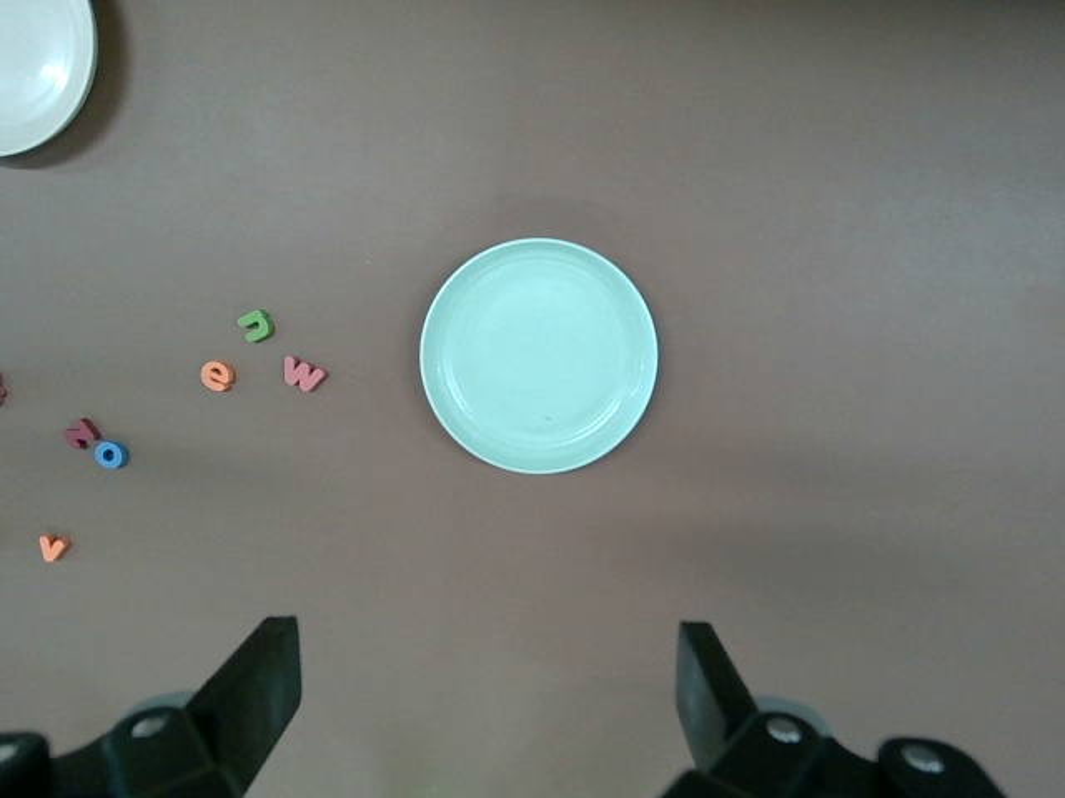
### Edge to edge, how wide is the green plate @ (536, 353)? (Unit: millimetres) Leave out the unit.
199

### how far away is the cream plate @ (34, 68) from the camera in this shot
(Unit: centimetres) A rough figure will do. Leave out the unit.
53

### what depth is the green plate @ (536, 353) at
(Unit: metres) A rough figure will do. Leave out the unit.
0.56

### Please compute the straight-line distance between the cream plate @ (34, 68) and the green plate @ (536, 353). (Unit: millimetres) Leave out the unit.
474

